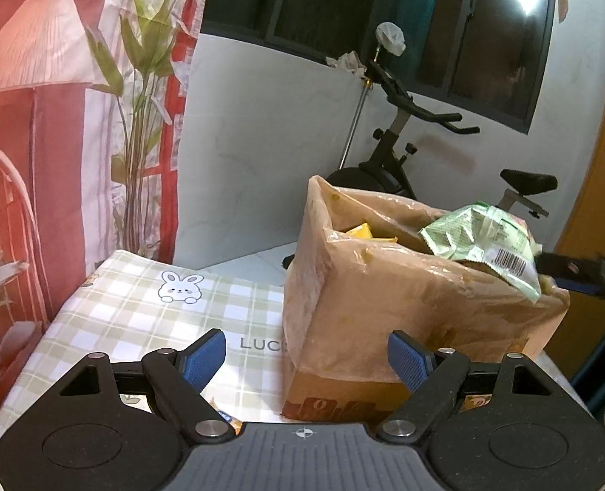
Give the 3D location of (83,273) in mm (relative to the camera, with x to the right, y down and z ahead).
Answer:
(-379, 44, 454)

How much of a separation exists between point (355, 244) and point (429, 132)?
1.464 meters

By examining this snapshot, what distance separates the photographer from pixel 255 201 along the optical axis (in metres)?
1.437

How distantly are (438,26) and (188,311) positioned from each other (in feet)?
6.308

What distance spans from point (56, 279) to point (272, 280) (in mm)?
1124

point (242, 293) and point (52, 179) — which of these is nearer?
point (52, 179)

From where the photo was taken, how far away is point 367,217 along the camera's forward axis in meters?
0.416

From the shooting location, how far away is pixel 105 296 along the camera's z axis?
0.415 metres

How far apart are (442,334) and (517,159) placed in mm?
1320

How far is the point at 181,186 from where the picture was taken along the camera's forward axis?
111.4 cm

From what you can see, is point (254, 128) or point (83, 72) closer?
point (83, 72)

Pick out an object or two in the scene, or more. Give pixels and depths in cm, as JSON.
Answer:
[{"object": "lined cardboard box", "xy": [396, 304], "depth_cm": 23.9}, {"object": "crinkly green snack bag", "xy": [481, 240], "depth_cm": 28.5}, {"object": "checked table", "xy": [141, 304], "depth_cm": 42.5}]

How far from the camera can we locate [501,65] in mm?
1161

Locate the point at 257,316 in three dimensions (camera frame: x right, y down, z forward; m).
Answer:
(-0.068, 0.107, 0.470)

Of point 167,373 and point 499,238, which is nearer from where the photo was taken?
point 167,373

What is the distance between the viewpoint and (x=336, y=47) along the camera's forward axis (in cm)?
148.0

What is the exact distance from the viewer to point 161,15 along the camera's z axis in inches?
17.37

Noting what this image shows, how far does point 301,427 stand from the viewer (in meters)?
0.059
